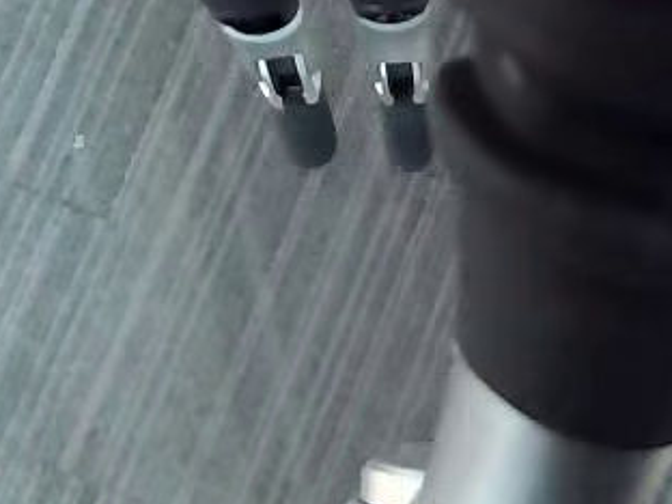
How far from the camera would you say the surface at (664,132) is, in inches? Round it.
That's 2 in.
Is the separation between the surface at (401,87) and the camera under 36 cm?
yep
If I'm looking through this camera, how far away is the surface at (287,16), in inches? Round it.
The camera is 6 in from the surface at (287,16).
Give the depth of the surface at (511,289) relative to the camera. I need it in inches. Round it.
It's roughly 3 in from the lens.
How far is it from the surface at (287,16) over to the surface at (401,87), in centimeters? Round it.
My estimate is 4 cm.
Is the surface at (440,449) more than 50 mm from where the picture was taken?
yep
